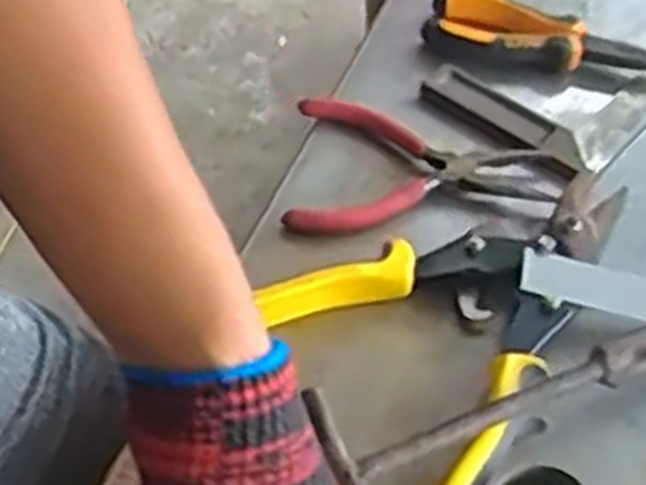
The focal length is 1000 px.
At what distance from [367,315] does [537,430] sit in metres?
0.10

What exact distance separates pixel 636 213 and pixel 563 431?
0.16 metres

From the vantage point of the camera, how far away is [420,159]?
59.0cm

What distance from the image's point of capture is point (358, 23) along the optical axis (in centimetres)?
178.3

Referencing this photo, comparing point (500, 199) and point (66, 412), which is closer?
point (66, 412)

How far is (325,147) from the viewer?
599 mm

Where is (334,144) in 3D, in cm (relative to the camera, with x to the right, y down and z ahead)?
(0.6, -5.8, 60.1)

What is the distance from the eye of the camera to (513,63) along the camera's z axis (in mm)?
652

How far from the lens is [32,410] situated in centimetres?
49.4

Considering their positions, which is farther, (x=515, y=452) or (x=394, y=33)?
(x=394, y=33)

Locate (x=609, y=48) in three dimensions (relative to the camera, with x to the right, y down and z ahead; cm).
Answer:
(17.6, -12.1, 66.2)

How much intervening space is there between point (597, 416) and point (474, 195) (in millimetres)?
145

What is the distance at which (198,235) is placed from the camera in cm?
32.1

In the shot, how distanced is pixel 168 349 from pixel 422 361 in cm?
20.9

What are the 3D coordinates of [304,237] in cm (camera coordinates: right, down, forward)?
(-1.1, -0.3, 55.1)

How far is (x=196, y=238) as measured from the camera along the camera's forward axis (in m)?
0.32

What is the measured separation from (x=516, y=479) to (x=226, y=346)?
18.1 cm

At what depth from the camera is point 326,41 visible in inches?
71.02

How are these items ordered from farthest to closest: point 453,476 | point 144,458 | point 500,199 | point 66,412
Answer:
point 500,199 → point 66,412 → point 453,476 → point 144,458

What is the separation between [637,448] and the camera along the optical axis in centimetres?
48.5

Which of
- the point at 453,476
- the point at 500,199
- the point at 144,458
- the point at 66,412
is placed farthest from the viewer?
the point at 500,199

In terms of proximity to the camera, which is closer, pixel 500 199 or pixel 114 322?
pixel 114 322
